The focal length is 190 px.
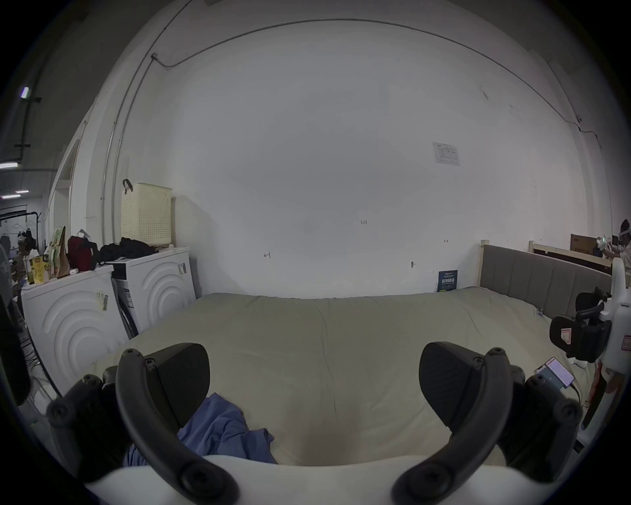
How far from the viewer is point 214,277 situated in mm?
1347

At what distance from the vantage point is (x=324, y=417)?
1.114 feet

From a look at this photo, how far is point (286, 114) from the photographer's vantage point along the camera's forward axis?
111.9 centimetres

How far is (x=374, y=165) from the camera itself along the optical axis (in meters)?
1.118

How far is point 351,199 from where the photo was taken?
1.168m

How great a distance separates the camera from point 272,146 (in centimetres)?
116.6

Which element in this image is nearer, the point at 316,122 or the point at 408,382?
the point at 408,382

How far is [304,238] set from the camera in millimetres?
1232

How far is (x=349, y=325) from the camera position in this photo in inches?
31.31

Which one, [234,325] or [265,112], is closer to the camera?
[234,325]

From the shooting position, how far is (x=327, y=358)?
0.579 metres

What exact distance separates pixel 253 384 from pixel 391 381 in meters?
0.409

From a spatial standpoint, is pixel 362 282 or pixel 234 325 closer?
pixel 234 325

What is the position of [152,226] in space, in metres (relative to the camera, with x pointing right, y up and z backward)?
(-1.214, 0.202, -1.031)

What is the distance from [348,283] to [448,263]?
0.773 m

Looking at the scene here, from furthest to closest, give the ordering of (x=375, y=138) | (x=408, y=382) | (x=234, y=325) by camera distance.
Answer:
(x=375, y=138) > (x=234, y=325) > (x=408, y=382)

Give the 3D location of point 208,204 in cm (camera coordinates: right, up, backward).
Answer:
(-83.1, 38.0, -127.2)

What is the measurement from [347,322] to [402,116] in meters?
1.427

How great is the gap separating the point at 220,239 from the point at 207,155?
71.0 centimetres

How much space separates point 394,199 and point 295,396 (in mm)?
1194

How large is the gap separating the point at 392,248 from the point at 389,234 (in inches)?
3.83

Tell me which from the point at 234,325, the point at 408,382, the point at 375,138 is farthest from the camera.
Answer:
the point at 375,138

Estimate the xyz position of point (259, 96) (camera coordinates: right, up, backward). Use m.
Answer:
(-0.448, 1.254, -1.110)
